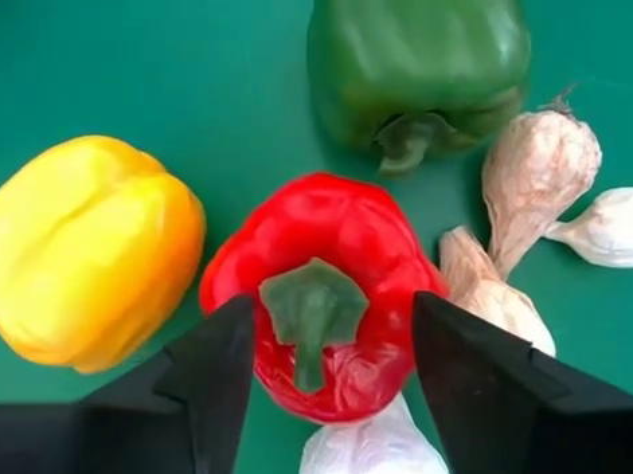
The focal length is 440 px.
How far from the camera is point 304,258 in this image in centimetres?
12.5

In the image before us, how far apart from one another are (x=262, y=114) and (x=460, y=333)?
15.5 centimetres

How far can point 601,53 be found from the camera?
0.671 ft

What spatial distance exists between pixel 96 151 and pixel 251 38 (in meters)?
0.101

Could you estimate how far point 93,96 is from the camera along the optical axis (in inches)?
8.40

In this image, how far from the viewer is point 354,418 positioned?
128mm

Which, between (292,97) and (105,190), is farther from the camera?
(292,97)

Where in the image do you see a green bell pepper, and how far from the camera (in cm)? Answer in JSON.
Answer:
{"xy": [418, 65], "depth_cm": 13.9}

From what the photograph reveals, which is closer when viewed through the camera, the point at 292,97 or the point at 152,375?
the point at 152,375

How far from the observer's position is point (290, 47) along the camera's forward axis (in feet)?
0.694

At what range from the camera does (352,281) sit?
4.86 inches

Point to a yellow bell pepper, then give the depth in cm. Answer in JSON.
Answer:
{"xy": [79, 253], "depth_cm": 13.8}

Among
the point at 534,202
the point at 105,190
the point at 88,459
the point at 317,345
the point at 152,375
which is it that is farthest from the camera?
the point at 534,202

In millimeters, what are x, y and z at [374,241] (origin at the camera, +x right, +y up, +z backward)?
(16, -1, -123)

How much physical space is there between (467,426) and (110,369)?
0.171 m

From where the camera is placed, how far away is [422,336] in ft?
0.349

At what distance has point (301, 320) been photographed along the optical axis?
0.399 feet

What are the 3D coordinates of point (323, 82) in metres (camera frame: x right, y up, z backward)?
(0.002, 0.060, -0.169)

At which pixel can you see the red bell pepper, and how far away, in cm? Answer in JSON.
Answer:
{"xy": [321, 300], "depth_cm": 12.2}

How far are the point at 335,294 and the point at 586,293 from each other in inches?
5.22
